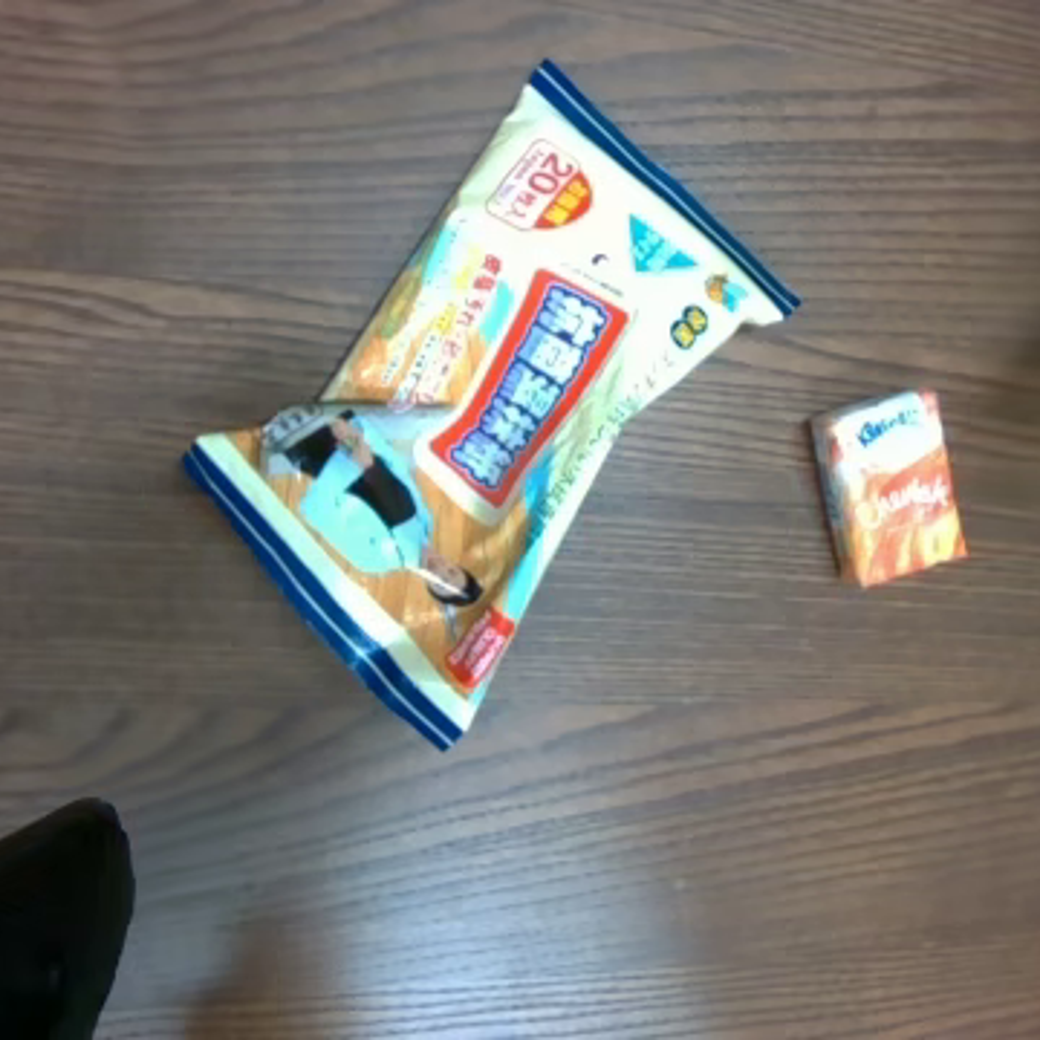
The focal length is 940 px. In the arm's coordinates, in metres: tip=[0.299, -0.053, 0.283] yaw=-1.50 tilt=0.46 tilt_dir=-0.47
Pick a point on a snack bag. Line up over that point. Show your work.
Snack bag: at (400, 492)
Going straight down, the gripper lands at: (427, 574)
Offset right in the picture: about -0.009 m
Offset up in the picture: about 0.028 m
Picture right, in the arm's axes = (cos(yaw), sin(yaw)) = (cos(-1.50), sin(-1.50)) = (0.071, -0.997)
Picture up, in the arm's axes = (-sin(yaw), cos(yaw)) = (0.997, 0.071)
Move = offset right * picture right + offset up * picture up = -0.009 * (0.071, -0.997) + 0.028 * (0.997, 0.071) = (0.027, 0.011) m
Goal = tip + move = (0.299, -0.053) + (0.027, 0.011) = (0.326, -0.042) m
Length of the move = sqrt(0.027^2 + 0.011^2) = 0.029 m
Lined up before the move (within 0.02 m)? 0.029 >= 0.02, so no
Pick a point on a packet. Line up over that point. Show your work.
Packet: at (879, 446)
Going straight down, the gripper lands at: (427, 574)
Offset right in the picture: about 0.196 m
Offset up in the picture: about 0.048 m
Picture right, in the arm's axes = (cos(yaw), sin(yaw)) = (cos(-1.50), sin(-1.50)) = (0.071, -0.997)
Picture up, in the arm's axes = (-sin(yaw), cos(yaw)) = (0.997, 0.071)
Move = offset right * picture right + offset up * picture up = 0.196 * (0.071, -0.997) + 0.048 * (0.997, 0.071) = (0.062, -0.192) m
Goal = tip + move = (0.299, -0.053) + (0.062, -0.192) = (0.361, -0.245) m
Length of the move = sqrt(0.062^2 + (-0.192)^2) = 0.202 m
Lined up before the move (within 0.02 m)? 0.202 >= 0.02, so no
